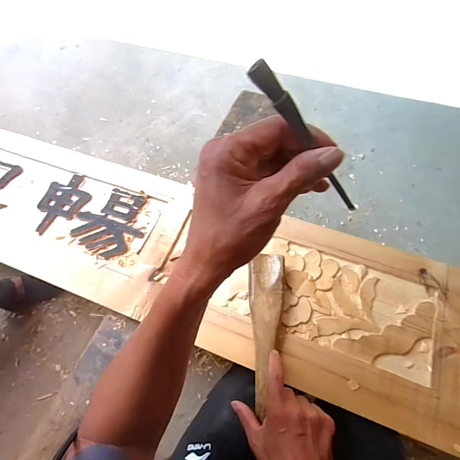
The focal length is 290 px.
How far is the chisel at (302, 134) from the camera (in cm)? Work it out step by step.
Opposite edges: (250, 67), (355, 207)
Actual size ≈ 12.9 cm
Size in the image = √((355 - 250)² + (207 - 67)²) = 175 px
Distance = focal length · actual size / size in the image = 290 · 12.9 / 175 = 21.4 cm
